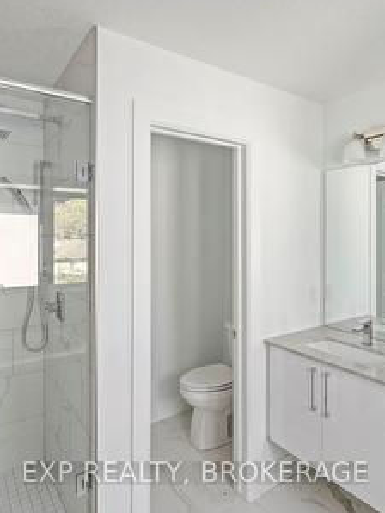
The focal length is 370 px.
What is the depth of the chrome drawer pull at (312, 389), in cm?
195.7
